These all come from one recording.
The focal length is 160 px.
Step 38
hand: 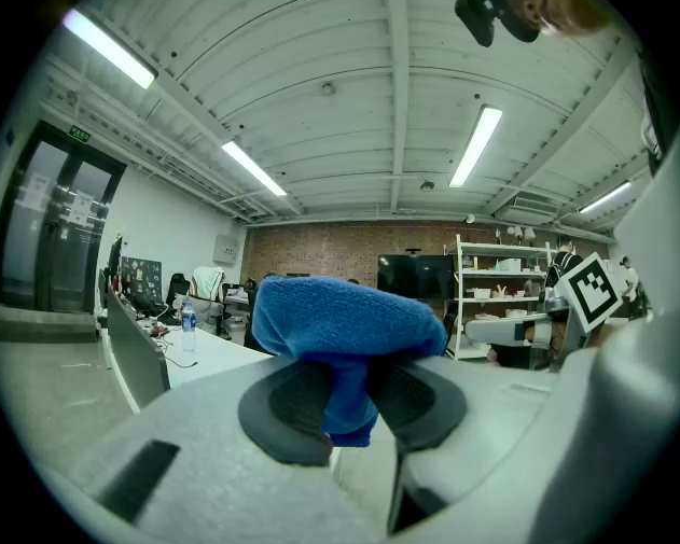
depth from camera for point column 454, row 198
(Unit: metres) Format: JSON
{"result_m": 2.59}
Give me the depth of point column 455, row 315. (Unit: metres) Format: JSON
{"result_m": 2.31}
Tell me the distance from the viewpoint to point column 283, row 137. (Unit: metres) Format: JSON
{"result_m": 1.64}
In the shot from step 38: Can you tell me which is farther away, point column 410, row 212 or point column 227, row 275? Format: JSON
{"result": "point column 227, row 275"}
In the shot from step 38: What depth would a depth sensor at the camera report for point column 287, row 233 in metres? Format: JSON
{"result_m": 3.64}
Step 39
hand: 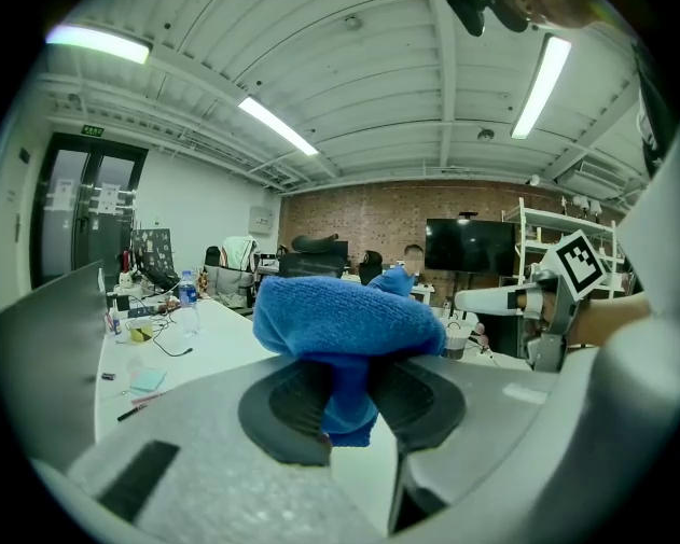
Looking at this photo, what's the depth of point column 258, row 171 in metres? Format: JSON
{"result_m": 2.90}
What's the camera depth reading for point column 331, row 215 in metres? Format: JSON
{"result_m": 3.24}
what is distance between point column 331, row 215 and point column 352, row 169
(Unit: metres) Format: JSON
{"result_m": 1.07}
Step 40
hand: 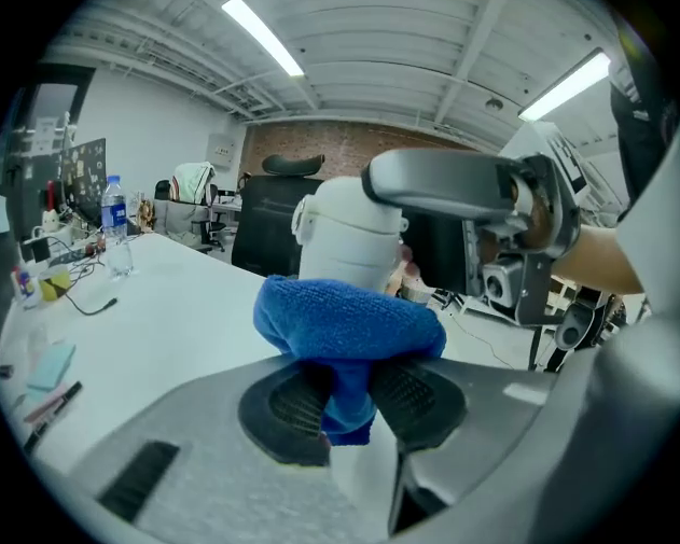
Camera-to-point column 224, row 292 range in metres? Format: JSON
{"result_m": 0.30}
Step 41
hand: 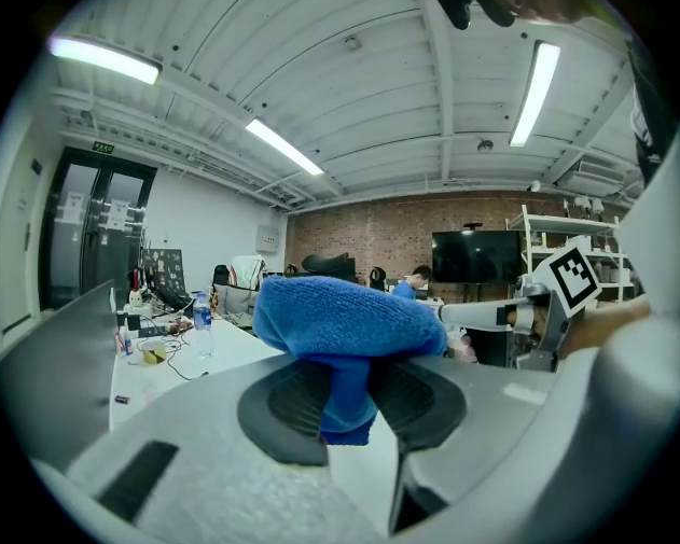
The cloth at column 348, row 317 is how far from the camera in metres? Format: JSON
{"result_m": 0.08}
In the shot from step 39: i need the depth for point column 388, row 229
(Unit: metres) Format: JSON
{"result_m": 2.77}
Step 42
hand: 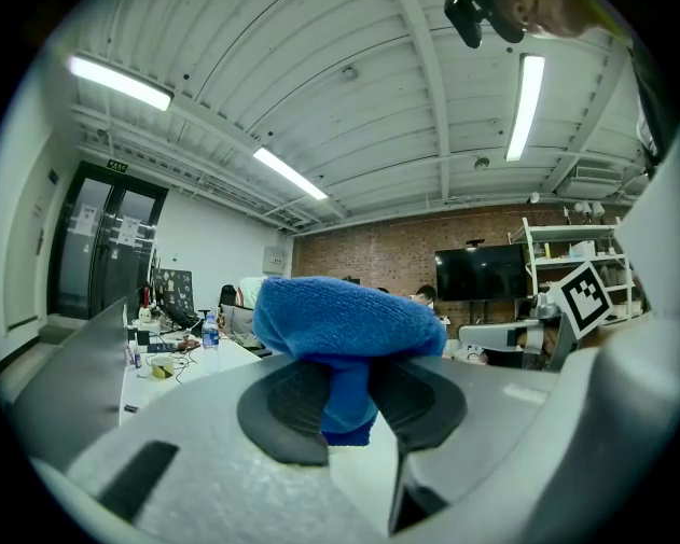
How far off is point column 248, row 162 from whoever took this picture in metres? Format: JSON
{"result_m": 1.95}
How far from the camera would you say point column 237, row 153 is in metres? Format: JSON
{"result_m": 1.75}
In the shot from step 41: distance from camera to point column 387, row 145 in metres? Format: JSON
{"result_m": 1.82}
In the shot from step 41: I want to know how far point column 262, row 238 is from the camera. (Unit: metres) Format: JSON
{"result_m": 3.52}
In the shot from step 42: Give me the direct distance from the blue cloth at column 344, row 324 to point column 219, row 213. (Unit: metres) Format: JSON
{"result_m": 3.83}
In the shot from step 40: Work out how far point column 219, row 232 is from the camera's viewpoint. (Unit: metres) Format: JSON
{"result_m": 2.51}
